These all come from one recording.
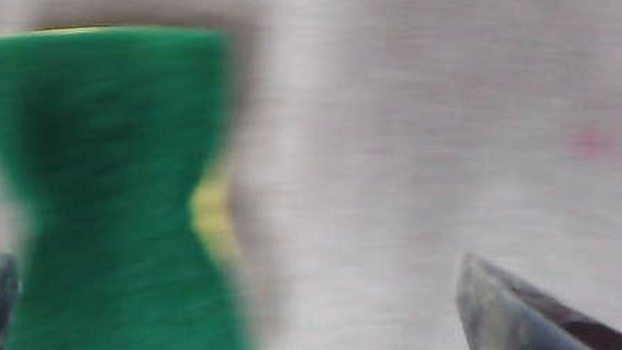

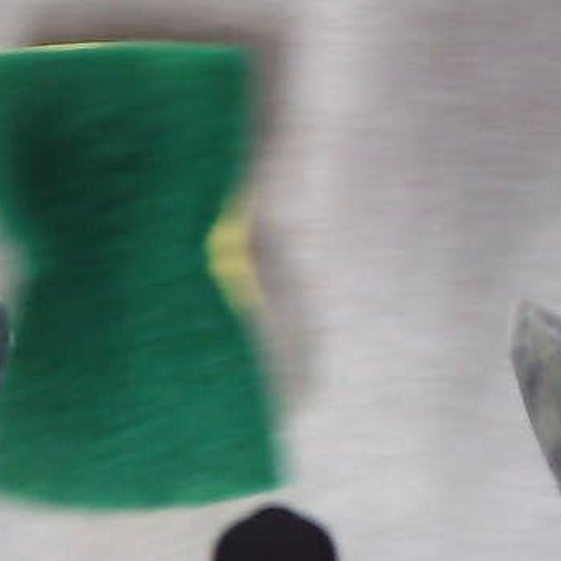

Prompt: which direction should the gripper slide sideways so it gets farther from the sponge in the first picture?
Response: Right

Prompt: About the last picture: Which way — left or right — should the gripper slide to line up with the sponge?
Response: Left

